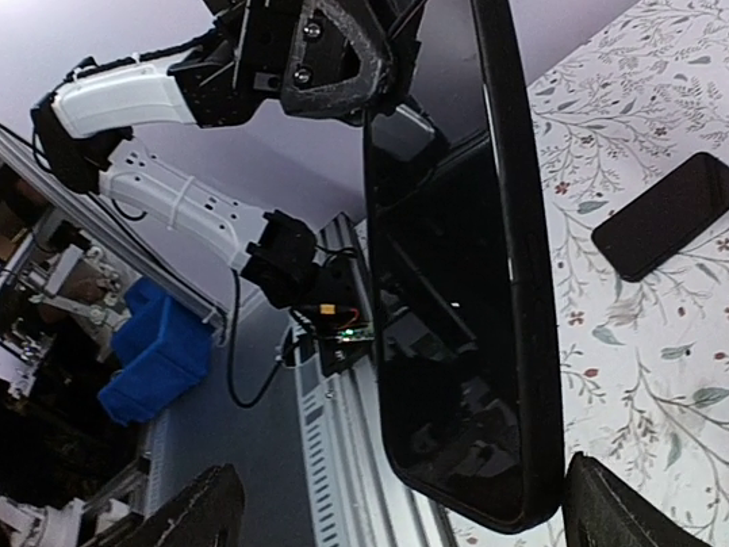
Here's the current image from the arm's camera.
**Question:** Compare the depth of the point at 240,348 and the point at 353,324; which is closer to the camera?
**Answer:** the point at 353,324

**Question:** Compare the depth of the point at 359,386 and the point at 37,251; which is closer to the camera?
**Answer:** the point at 359,386

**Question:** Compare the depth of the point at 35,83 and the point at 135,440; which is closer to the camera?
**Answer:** the point at 35,83

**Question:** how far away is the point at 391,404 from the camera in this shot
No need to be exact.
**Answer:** 145 millimeters

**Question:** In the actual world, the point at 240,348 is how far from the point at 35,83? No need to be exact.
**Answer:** 535 millimeters

